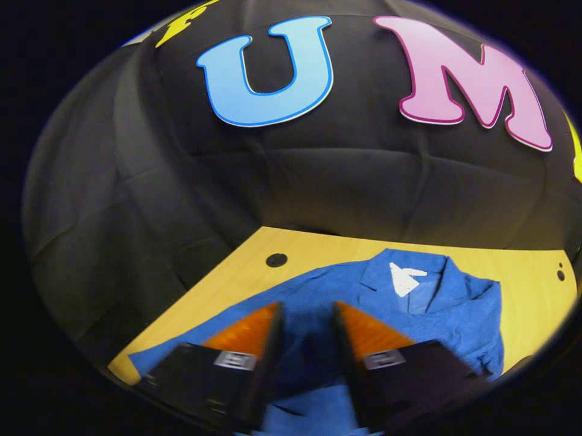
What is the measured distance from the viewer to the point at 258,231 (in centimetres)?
60.4

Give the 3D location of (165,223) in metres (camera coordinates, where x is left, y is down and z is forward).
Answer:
(0.381, 0.015, 0.503)

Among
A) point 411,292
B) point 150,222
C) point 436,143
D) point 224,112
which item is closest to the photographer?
point 436,143

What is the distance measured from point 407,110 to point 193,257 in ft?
2.380

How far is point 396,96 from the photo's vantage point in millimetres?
228

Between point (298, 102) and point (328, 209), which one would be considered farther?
point (328, 209)

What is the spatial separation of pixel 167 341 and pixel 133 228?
0.406 m

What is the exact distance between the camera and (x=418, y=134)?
255 millimetres

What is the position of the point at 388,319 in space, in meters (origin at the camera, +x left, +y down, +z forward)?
(-0.159, 0.190, 0.250)

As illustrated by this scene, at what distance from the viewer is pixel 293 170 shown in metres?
0.421

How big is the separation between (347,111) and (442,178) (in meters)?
0.228

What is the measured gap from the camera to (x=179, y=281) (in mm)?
620

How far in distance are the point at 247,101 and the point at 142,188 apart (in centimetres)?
37.1

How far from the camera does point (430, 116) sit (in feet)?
0.720

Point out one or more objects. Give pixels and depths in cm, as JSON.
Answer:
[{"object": "tabletop", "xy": [276, 260], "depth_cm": 46.2}, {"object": "blue shirt", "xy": [444, 315], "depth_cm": 21.3}, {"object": "counter", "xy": [323, 248], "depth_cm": 47.5}]

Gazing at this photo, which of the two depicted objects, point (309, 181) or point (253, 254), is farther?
point (253, 254)

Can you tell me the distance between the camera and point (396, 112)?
0.249m

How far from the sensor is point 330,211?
460 mm
